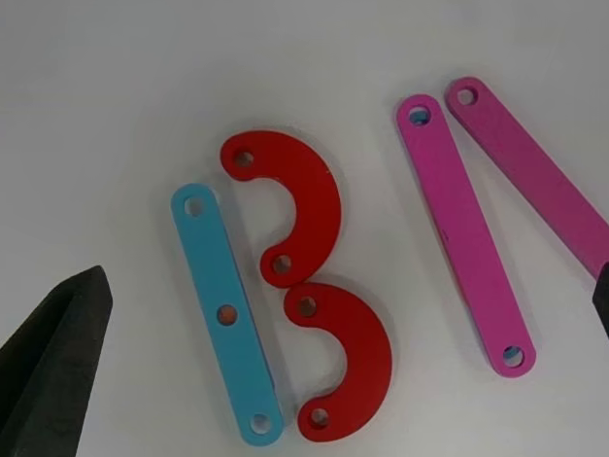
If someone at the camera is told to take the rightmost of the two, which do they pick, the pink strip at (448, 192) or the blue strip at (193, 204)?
The pink strip
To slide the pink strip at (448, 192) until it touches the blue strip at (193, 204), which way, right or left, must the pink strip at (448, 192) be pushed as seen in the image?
Left
